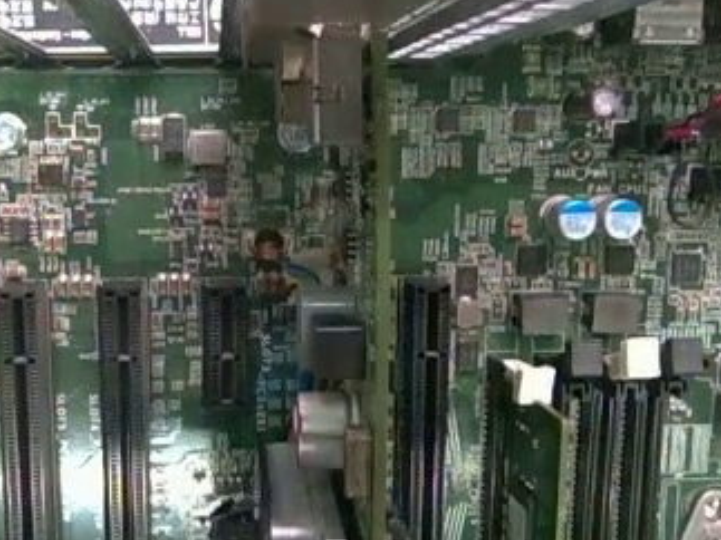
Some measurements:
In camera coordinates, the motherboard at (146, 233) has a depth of 6.9 in.
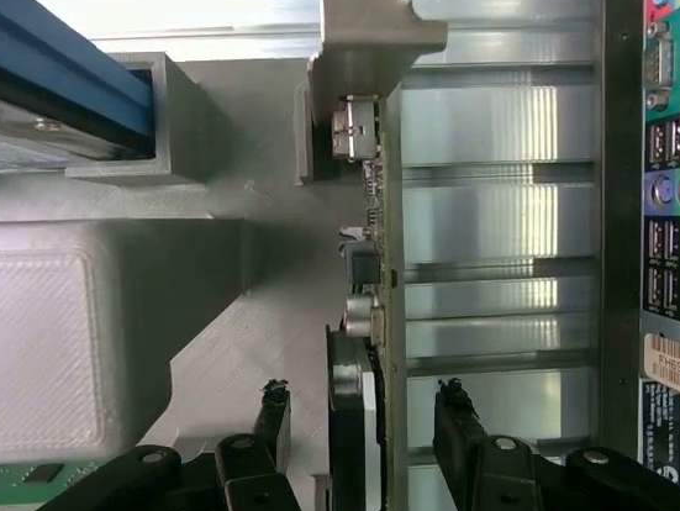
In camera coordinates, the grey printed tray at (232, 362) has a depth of 7.8 in.
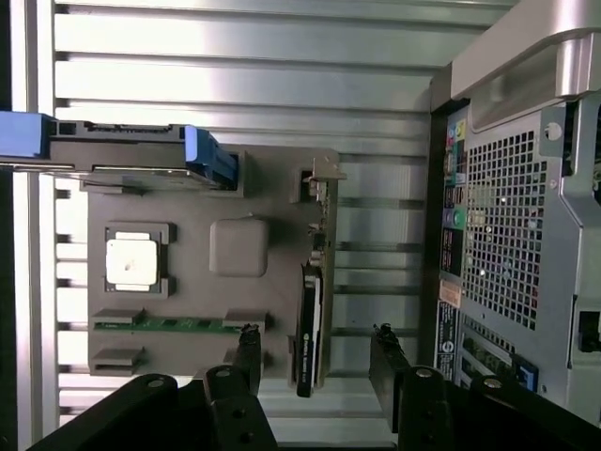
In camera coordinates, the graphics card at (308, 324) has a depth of 10.1 in.
